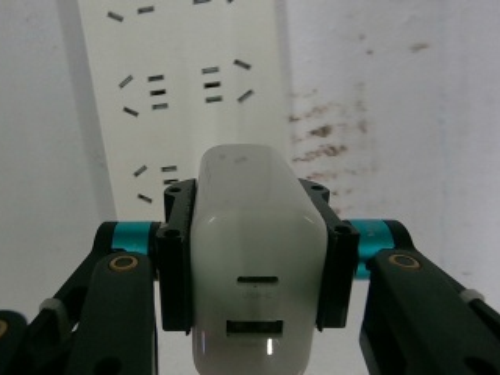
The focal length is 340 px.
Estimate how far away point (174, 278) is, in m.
0.077
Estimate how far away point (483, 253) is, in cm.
18.1
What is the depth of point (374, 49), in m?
0.168
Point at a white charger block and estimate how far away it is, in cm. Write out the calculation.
Pixel: (257, 258)
Edges: (191, 259), (325, 259)
Apparent size = 325 - 191 = 134 px
Actual size ≈ 2.9 cm
Distance from the camera = focal length · actual size / apparent size = 340 · 2.9 / 134 = 7.4 cm
